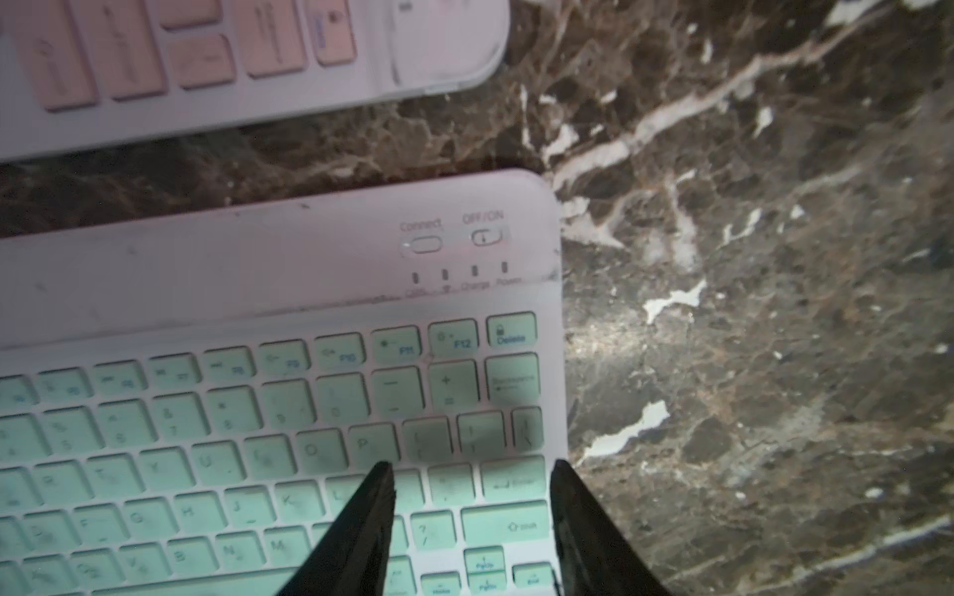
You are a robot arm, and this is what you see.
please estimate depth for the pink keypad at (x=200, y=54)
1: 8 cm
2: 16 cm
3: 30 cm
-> 1
